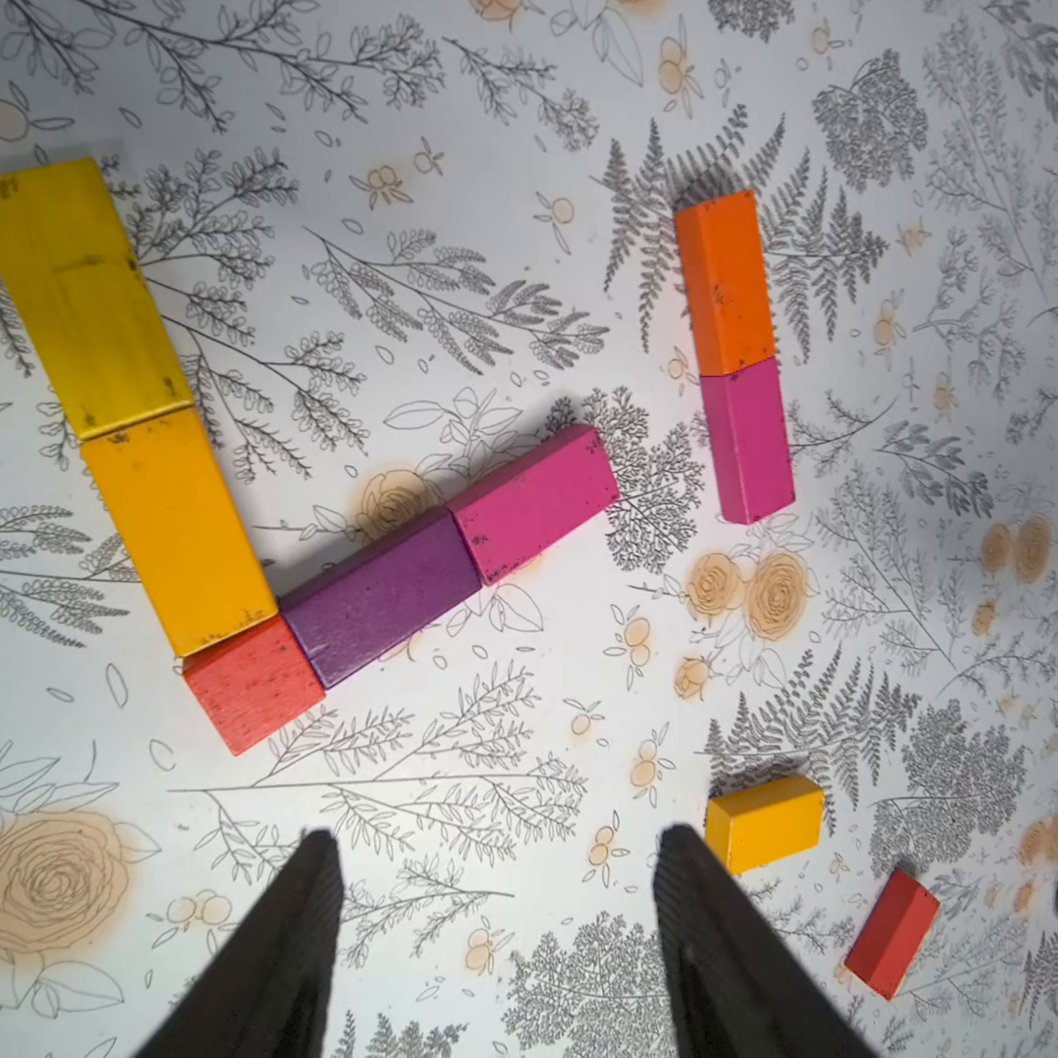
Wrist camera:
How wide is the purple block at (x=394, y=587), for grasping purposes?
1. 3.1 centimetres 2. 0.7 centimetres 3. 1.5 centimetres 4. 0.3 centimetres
1. 3.1 centimetres
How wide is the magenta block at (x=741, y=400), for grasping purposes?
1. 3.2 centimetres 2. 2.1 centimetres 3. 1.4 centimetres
1. 3.2 centimetres
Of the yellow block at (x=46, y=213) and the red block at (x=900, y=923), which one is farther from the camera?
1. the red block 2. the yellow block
1. the red block
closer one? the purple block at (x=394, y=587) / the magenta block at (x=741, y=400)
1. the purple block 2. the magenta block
1. the purple block
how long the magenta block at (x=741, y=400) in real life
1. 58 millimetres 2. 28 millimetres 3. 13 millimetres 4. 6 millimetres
1. 58 millimetres
